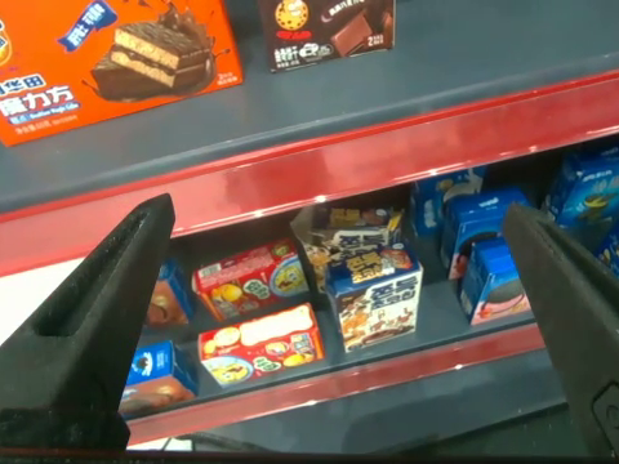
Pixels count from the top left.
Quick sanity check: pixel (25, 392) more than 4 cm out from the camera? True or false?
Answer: true
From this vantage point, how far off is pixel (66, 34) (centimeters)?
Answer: Roughly 29.1 cm.
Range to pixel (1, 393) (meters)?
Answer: 0.065 m.
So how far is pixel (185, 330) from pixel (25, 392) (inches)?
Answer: ~24.5 in
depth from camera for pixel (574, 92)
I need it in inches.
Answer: Close to 10.9 in.
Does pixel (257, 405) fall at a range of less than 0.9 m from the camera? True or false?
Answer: true
